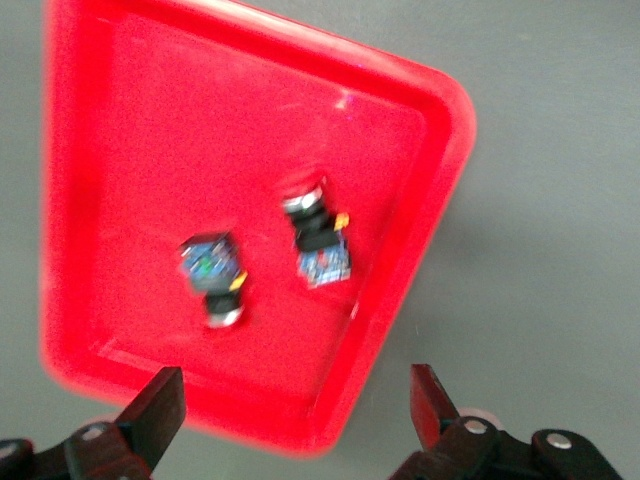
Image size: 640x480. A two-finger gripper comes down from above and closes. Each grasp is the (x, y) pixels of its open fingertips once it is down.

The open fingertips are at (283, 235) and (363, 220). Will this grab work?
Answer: Yes

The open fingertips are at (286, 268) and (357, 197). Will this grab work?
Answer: Yes

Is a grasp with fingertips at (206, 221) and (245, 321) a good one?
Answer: Yes

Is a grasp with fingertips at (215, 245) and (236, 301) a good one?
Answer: No

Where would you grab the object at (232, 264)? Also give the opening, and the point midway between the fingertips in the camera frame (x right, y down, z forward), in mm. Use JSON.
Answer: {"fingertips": [[205, 221], [243, 322]], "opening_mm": 90, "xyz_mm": [-77, 24, 305]}

